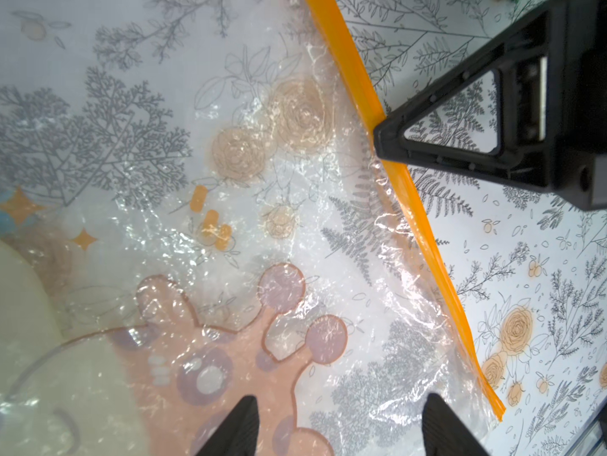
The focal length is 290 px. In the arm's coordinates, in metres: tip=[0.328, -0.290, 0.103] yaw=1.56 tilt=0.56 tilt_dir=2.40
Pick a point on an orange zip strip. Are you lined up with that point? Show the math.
Orange zip strip: at (328, 18)
Going straight down, the gripper lands at: (283, 327)
Gap right in the image ≈ 0.024 m
Gap up in the image ≈ 0.164 m
Image right, in the arm's axes = (cos(yaw), sin(yaw)) = (cos(1.56), sin(1.56)) = (0.011, 1.000)
Image up, in the arm's axes = (-sin(yaw), cos(yaw)) = (-1.000, 0.011)
Move = gap right × image right + gap up × image up = 0.024 × (0.011, 1.000) + 0.164 × (-1.000, 0.011) = (-0.164, 0.026) m
New position = tip + move = (0.328, -0.290) + (-0.164, 0.026) = (0.164, -0.264) m
Length of the move = √((-0.164)² + 0.026²) = 0.166 m
Lined up (within 0.02 m)? 0.166 ≥ 0.02, so no
